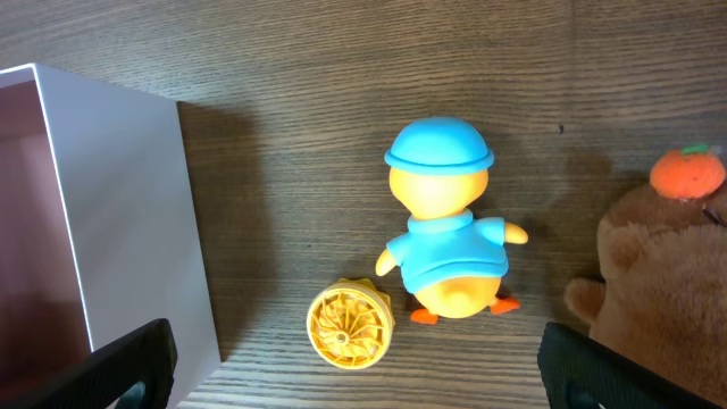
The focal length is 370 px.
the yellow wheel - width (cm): 5.1
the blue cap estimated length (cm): 4.6
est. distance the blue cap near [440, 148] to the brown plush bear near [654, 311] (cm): 11.0
